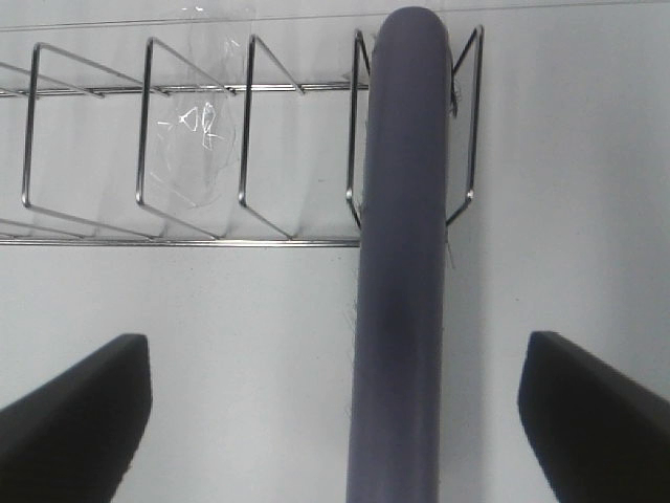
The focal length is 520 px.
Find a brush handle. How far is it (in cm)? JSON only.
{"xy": [403, 210], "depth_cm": 16.5}
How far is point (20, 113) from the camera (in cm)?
29.2
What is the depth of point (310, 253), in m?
0.271
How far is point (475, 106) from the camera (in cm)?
26.6
